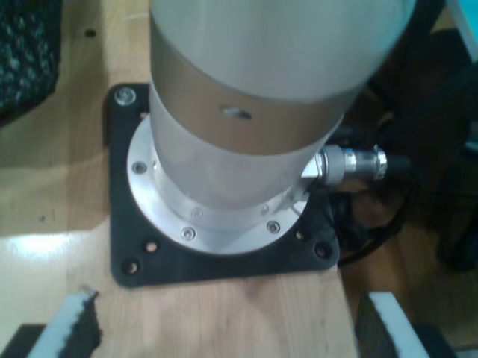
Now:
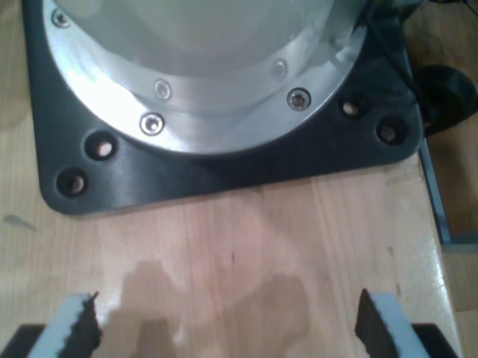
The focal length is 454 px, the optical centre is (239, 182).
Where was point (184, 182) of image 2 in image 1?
[200, 271]
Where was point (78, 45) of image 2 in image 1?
[147, 184]
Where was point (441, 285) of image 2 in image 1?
[351, 346]
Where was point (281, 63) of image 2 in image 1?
[265, 207]
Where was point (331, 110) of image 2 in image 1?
[290, 235]
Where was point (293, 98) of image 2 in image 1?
[270, 226]
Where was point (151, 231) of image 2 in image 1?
[176, 302]
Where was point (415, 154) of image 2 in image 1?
[335, 265]
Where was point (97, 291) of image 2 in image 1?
[138, 340]
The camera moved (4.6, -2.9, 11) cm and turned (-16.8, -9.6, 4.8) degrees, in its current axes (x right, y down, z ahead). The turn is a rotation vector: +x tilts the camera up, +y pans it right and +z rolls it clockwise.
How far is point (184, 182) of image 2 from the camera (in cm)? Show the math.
Match in image 1: (200, 271)
Lens distortion: small
Without the rotation = (200, 271) rotated by (16.8, 9.6, -4.8) degrees = (279, 136)
Disparity in x = 279 - 184 = 95 px
Pixels from centre = 279 - 239 = 40 px
Depth = (focal length × move right - pixels from centre × move ahead) / disparity = (454 × 4.6 - 40 × 11) / 95 = (2088.4 - 440) / 95 = 1648.4 / 95 = 17.4 cm
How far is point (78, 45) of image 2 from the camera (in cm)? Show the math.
Match in image 1: (147, 184)
Lens distortion: small
Without the rotation = (147, 184) rotated by (16.8, 9.6, -4.8) degrees = (217, 53)
Disparity in x = 217 - 78 = 139 px
Pixels from centre = 217 - 239 = -22 px
Depth = (focal length × move right - pixels from centre × move ahead) / disparity = (454 × 4.6 - (-22) × 11) / 139 = (2088.4 - (-242)) / 139 = 2330.4 / 139 = 16.8 cm
